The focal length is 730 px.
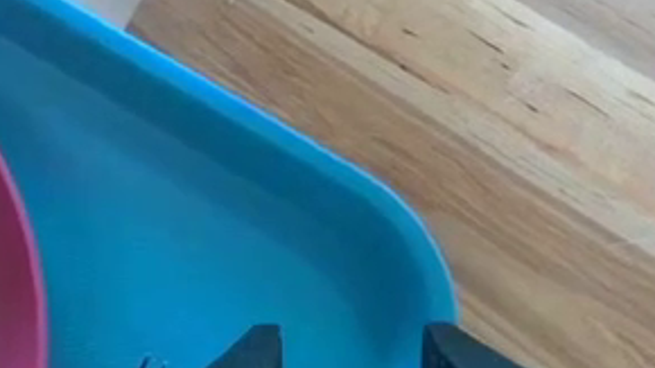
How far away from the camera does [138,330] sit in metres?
0.272

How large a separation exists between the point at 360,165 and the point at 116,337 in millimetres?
114

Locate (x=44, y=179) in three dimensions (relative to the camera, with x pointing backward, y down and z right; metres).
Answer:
(-0.277, -0.002, -0.109)

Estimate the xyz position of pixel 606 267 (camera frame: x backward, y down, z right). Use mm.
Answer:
(-283, 32, 106)

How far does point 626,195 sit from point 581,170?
0.77 inches

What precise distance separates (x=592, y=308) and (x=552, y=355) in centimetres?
2.4

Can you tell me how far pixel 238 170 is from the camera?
277mm

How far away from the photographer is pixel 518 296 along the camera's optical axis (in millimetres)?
280

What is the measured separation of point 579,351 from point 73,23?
224 millimetres

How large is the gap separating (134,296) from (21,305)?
0.140 ft

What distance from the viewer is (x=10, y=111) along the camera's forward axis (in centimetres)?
28.0

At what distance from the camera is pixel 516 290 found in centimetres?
28.1

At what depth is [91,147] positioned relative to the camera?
27.9 cm

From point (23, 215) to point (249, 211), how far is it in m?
0.082

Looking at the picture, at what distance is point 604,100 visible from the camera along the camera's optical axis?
0.953 ft

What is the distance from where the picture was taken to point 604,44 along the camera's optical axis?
11.53 inches

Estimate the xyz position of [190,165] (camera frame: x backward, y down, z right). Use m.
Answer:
(-0.279, -0.007, -0.053)

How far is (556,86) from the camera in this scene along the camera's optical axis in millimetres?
290
